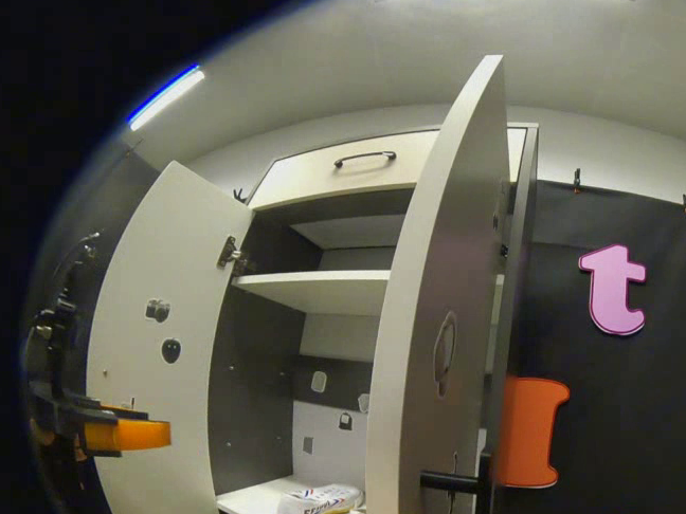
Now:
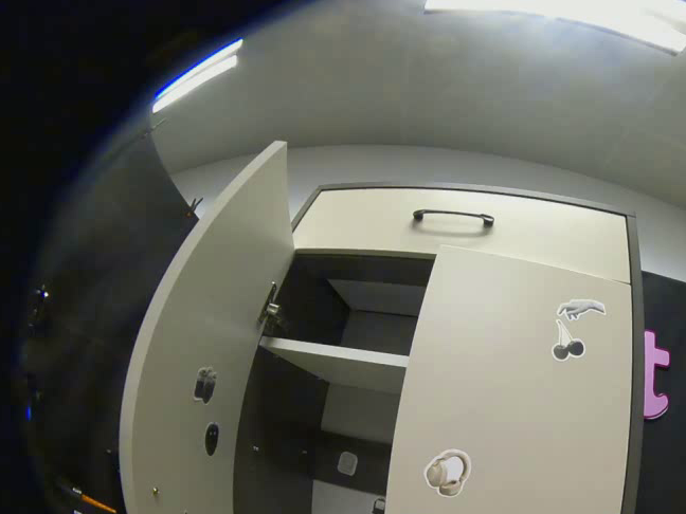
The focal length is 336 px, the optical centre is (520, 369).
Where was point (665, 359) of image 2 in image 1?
[640, 273]
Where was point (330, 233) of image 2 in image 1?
[278, 191]
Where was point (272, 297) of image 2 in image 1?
[234, 246]
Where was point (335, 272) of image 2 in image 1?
[294, 218]
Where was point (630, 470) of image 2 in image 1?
[502, 358]
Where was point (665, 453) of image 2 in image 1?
[641, 372]
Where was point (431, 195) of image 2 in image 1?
[358, 143]
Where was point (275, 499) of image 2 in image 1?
[252, 416]
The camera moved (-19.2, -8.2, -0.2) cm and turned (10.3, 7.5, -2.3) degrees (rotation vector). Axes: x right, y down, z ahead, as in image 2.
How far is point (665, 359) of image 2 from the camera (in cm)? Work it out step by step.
Match in image 1: (640, 273)
Lens distortion: too large to triangulate
Estimated depth ≈ 86.4 cm
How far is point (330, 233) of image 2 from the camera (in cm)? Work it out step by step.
Match in image 1: (278, 191)
Lens distortion: too large to triangulate
Estimated depth ≈ 41.4 cm
